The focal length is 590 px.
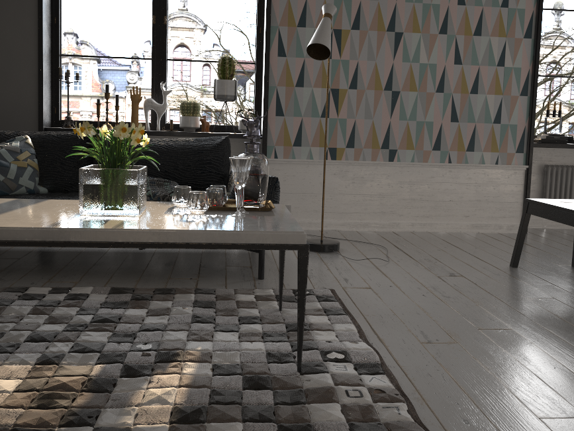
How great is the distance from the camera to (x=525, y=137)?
5.08 m

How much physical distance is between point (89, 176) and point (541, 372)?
179cm

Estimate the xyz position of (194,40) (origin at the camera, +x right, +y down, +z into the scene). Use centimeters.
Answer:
(-552, -1038, 3426)

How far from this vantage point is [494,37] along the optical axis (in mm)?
4917

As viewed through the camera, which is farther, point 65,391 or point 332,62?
point 332,62

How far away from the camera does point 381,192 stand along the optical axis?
5.01m

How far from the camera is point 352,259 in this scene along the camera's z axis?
12.7 ft

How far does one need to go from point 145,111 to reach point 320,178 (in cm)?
156

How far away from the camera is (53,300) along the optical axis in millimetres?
2743

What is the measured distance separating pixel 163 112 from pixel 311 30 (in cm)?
140

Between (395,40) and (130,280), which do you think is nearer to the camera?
(130,280)

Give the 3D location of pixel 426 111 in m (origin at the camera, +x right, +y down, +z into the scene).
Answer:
(1.18, -0.89, 4.95)

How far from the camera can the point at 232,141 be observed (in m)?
5.10

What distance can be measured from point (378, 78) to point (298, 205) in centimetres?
126

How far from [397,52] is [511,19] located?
1028 millimetres

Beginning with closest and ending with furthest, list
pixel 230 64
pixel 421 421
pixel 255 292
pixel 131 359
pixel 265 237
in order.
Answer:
1. pixel 421 421
2. pixel 265 237
3. pixel 131 359
4. pixel 255 292
5. pixel 230 64

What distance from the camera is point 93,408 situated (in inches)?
69.0

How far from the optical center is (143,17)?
3373 centimetres

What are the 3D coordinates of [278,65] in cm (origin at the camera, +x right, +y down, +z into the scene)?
(-7, -123, 476)

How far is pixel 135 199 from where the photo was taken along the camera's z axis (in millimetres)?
2164

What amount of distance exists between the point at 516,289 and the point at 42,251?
115 inches

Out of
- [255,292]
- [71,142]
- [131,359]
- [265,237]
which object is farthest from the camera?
[71,142]

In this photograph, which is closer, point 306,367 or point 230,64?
point 306,367
